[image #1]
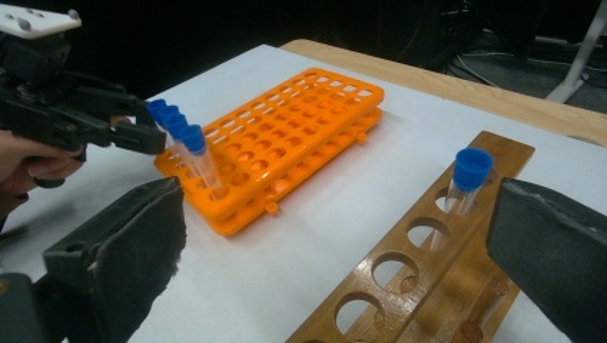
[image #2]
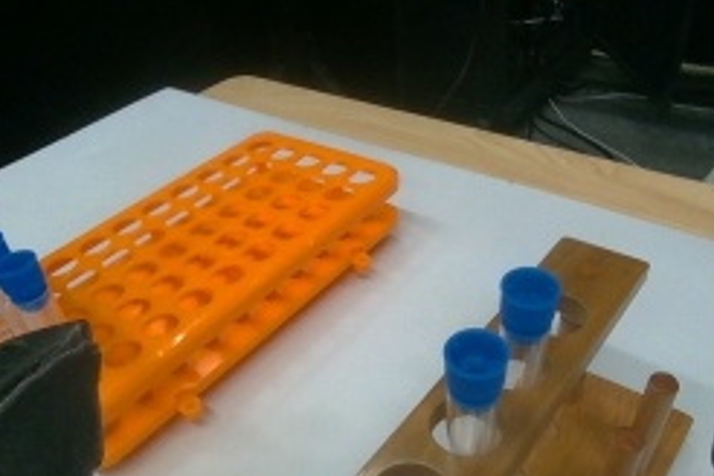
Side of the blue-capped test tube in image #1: left.
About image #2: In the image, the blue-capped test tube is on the right.
